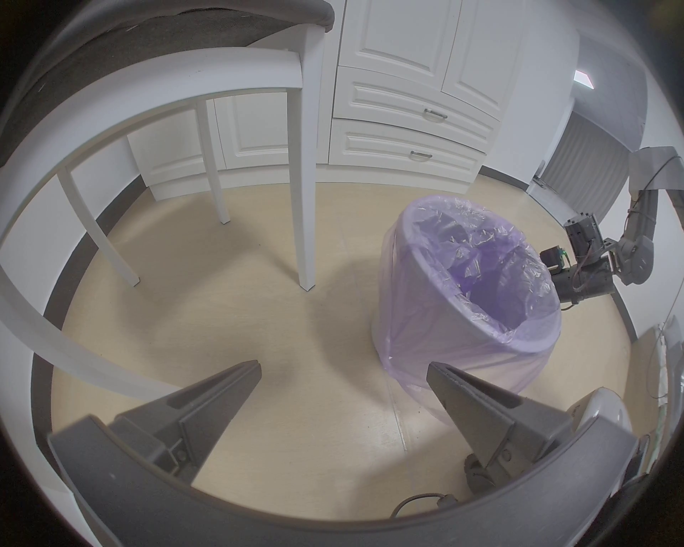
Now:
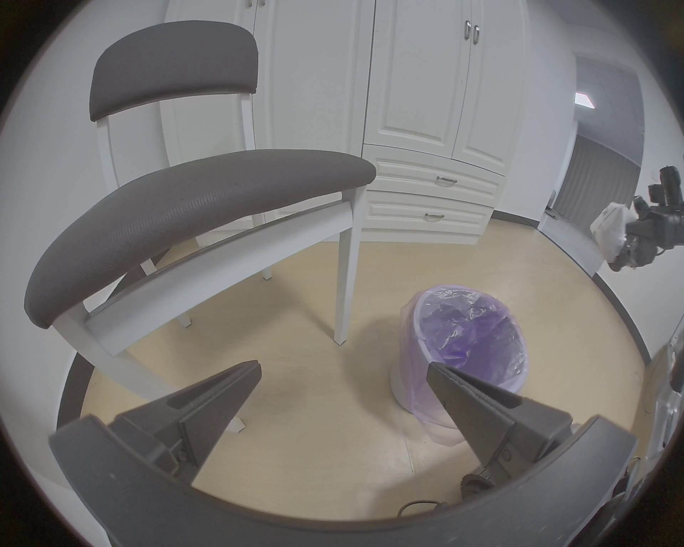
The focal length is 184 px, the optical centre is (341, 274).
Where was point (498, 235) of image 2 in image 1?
[487, 190]
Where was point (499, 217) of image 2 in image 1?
[488, 174]
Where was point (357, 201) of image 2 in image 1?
[309, 52]
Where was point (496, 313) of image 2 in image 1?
[506, 240]
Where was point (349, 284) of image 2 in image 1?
[307, 192]
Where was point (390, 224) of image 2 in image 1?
[370, 161]
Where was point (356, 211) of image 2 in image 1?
[307, 68]
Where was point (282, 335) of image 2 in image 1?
[237, 283]
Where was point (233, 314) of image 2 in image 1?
[184, 264]
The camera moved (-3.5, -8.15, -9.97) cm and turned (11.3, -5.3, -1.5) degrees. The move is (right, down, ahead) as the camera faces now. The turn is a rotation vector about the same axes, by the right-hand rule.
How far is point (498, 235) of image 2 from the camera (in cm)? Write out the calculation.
Match in image 1: (487, 190)
Lens distortion: too large to triangulate
Depth ≈ 117.2 cm
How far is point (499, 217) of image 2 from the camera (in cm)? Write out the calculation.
Match in image 1: (488, 174)
Lens distortion: too large to triangulate
Depth ≈ 147.1 cm
